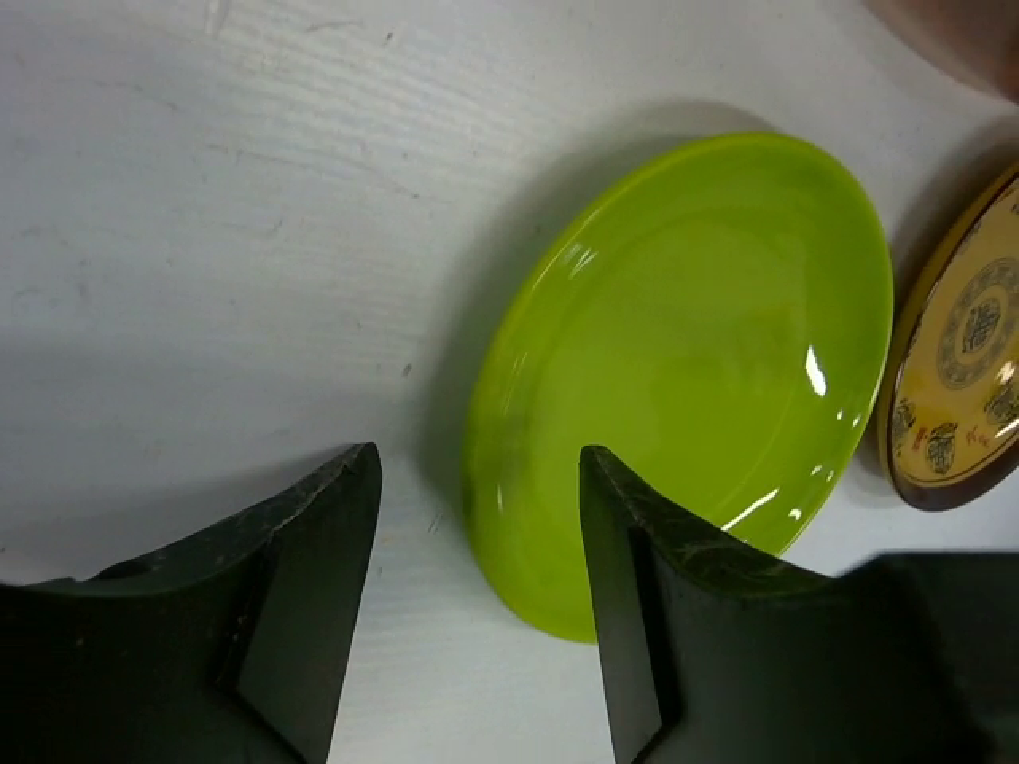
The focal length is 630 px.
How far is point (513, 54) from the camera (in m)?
0.13
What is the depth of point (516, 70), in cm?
13.3
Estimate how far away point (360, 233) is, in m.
0.13
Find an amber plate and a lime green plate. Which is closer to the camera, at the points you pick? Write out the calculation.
Amber plate: pixel (964, 382), depth ~ 26.3 cm
Lime green plate: pixel (685, 366), depth ~ 18.3 cm
Compare the depths: 18.3 < 26.3
Closer: lime green plate
